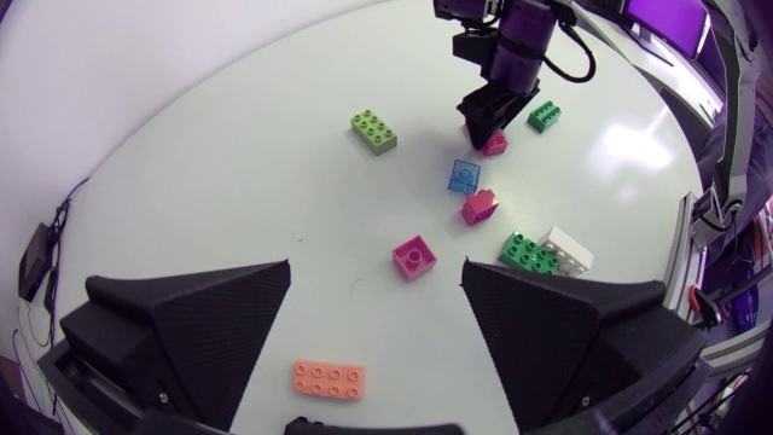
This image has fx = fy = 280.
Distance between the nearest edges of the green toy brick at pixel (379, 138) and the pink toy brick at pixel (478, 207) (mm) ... 116 mm
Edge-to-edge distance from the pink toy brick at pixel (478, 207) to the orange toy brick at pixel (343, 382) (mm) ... 177 mm
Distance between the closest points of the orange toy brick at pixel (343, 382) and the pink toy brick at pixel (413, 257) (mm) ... 91 mm
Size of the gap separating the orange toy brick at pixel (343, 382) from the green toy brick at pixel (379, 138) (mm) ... 238 mm
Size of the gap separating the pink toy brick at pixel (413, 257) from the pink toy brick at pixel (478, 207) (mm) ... 55 mm
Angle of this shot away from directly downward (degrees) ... 26 degrees
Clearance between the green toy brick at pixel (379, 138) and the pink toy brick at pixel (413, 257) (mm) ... 120 mm
